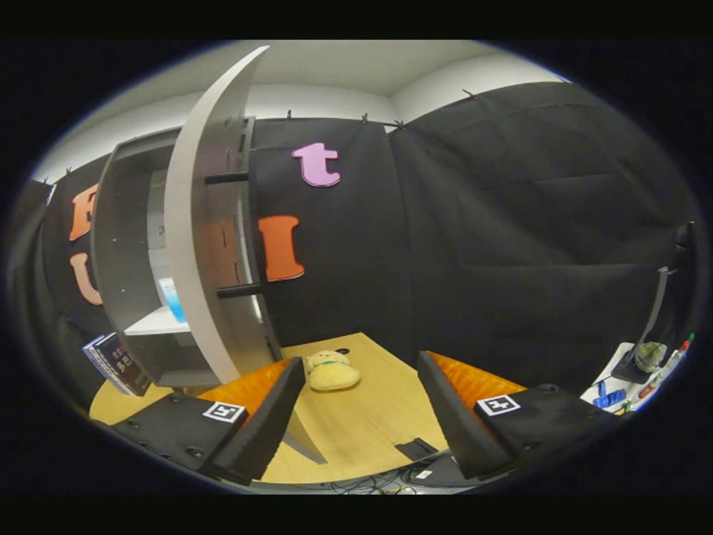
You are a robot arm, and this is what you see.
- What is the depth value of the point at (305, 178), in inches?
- About 38.8 inches from the camera.
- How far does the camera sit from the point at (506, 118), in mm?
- Looks like 643 millimetres.
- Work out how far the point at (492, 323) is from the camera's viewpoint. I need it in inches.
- Roughly 33.7 inches from the viewpoint.
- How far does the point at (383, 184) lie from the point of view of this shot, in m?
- Approximately 1.113 metres.
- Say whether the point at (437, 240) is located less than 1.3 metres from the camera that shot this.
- yes
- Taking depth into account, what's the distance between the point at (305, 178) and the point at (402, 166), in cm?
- Roughly 51.4 centimetres in a straight line.
